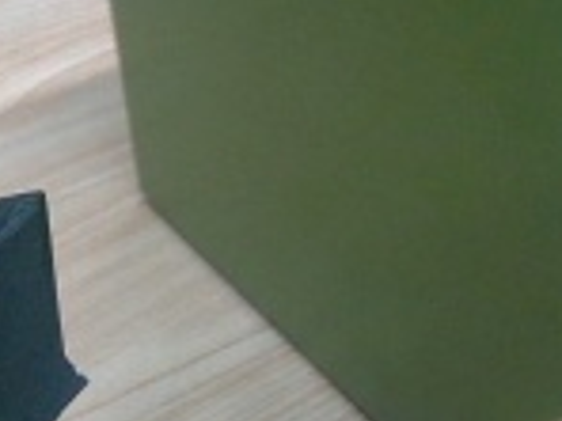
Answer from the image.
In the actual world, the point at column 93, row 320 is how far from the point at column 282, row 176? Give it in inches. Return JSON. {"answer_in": 2.9}
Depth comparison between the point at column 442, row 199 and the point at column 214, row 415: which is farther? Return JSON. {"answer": "point at column 214, row 415"}
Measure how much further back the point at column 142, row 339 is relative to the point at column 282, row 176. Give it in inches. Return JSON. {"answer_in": 1.5}
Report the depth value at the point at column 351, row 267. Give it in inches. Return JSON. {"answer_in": 6.5}
